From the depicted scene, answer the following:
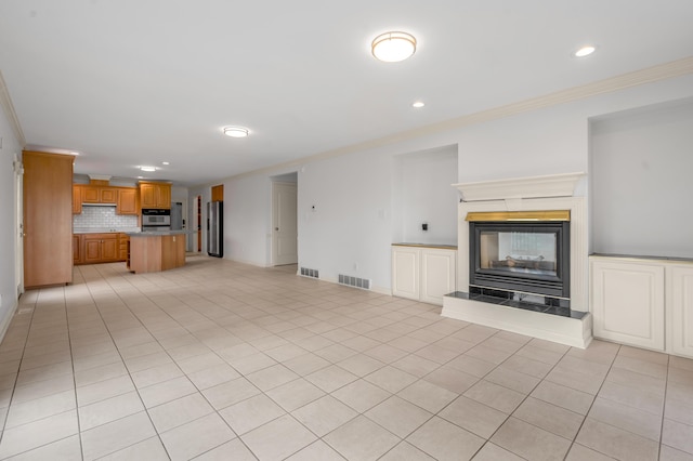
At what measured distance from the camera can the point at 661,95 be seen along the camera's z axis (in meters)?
3.01

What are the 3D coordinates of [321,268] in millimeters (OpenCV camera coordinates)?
(-531, 802, 6789)

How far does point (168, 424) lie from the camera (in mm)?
1966

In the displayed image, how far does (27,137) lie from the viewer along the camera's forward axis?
5.13 m

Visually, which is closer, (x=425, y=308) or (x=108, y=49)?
(x=108, y=49)

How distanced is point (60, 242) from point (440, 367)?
6.91 meters

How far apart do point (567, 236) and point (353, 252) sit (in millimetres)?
3421

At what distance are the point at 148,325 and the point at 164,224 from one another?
7699 mm

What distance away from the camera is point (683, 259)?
3064 mm

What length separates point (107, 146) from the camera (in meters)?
5.87

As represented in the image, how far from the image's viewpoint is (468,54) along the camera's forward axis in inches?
108

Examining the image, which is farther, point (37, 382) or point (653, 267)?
point (653, 267)

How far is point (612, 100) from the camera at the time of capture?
10.7ft

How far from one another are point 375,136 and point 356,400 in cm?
409

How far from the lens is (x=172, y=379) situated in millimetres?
2543

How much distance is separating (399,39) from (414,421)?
2.65 m

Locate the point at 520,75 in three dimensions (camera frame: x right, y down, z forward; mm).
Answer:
(1666, -1489, 3119)

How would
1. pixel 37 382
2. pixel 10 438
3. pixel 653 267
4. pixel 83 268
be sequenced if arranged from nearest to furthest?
1. pixel 10 438
2. pixel 37 382
3. pixel 653 267
4. pixel 83 268

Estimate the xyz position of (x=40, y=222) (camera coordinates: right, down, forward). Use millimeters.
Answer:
(-5442, -144, 5789)

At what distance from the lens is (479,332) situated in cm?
359

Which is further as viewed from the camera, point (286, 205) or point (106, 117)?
point (286, 205)

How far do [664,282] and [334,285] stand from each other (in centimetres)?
459

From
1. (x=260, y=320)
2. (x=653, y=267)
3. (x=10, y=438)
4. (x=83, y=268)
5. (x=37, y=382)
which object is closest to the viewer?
(x=10, y=438)
